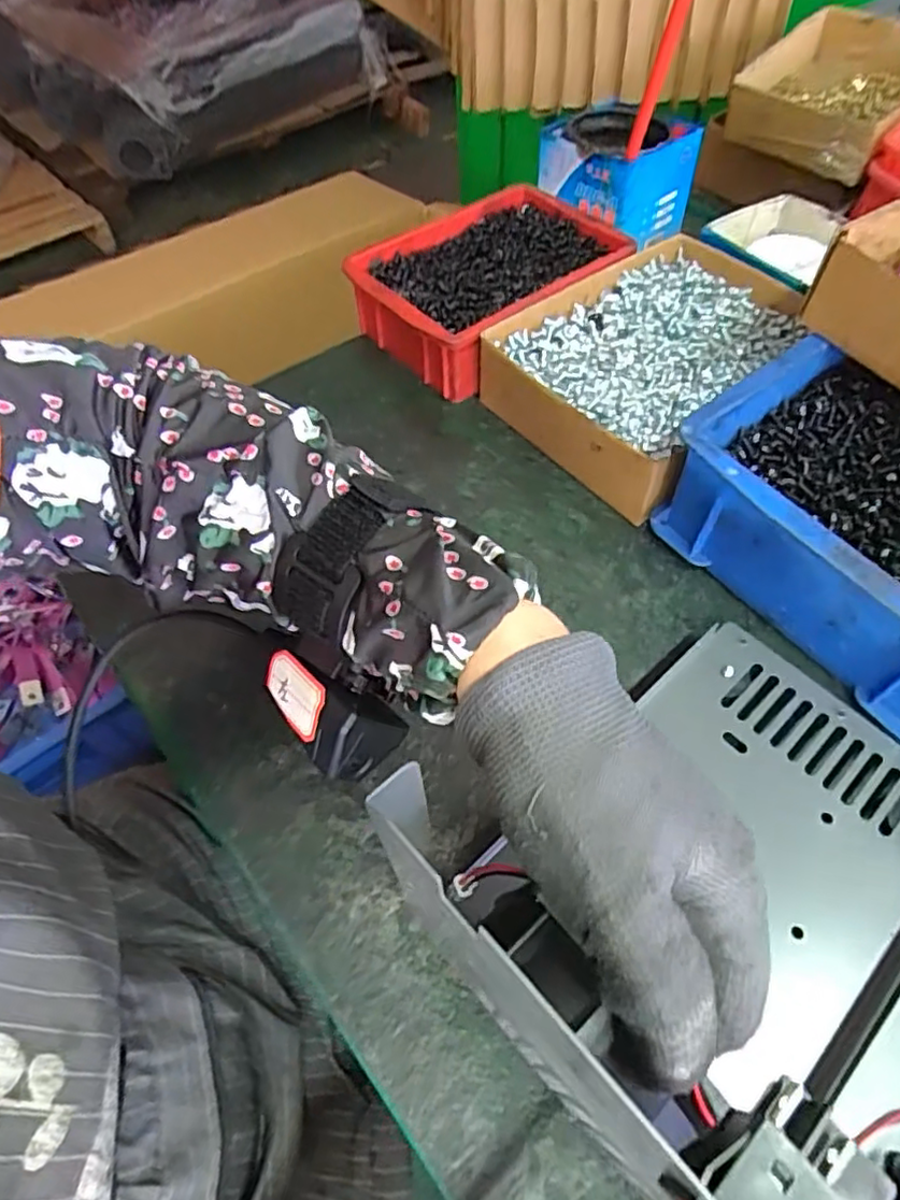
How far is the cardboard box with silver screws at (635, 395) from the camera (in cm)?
48.6
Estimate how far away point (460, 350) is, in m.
0.50
